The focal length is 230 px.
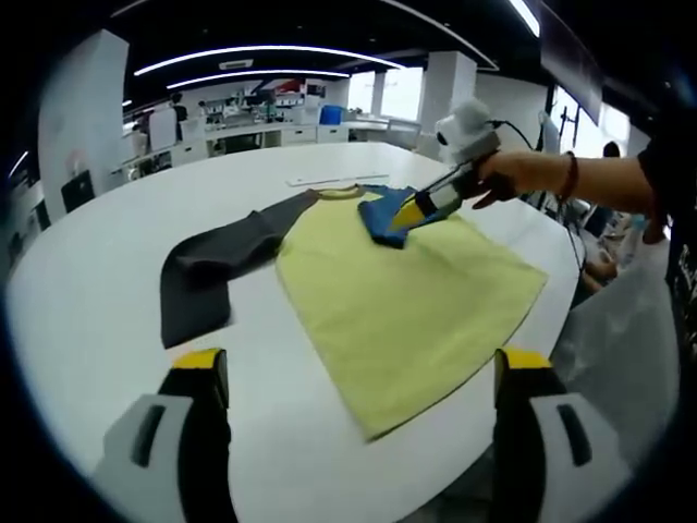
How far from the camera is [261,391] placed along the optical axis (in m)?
0.149

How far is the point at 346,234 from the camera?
349 millimetres

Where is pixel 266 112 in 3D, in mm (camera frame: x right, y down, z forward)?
(-2258, -3533, 4506)

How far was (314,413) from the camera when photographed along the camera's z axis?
14.2 cm

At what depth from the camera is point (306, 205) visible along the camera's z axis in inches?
16.57

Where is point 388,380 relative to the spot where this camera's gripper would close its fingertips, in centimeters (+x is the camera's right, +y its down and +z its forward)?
(2.8, 5.3, 4.6)

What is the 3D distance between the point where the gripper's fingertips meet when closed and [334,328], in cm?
9.1

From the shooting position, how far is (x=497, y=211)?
20.81 inches

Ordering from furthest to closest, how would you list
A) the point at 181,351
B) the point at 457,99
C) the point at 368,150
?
the point at 457,99, the point at 368,150, the point at 181,351

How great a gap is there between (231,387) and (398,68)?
6.884m

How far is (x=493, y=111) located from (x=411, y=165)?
188.26 inches

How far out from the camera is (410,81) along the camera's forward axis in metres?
4.459

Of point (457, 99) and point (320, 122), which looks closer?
point (320, 122)

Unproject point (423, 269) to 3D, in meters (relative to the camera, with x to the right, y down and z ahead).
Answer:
(0.086, 0.017, 0.297)

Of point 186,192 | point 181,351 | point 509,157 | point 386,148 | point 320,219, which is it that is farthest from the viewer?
point 386,148

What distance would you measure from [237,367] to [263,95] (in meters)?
6.538

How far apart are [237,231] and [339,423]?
12.13 inches

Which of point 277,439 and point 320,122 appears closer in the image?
point 277,439

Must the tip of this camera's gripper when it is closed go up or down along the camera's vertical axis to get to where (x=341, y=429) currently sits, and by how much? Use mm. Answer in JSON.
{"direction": "down", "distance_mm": 77}

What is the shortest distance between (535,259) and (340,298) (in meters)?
0.381

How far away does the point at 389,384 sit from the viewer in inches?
6.63

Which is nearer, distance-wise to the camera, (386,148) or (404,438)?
(404,438)

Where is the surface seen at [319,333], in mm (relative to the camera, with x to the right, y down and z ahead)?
(-36, 72, 205)

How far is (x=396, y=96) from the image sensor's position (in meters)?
4.943

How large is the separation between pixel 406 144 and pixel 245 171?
248.5 cm

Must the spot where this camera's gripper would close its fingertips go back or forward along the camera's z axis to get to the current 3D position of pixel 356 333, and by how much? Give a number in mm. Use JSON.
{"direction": "forward", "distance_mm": 84}

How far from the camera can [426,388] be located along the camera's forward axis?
16.5 centimetres
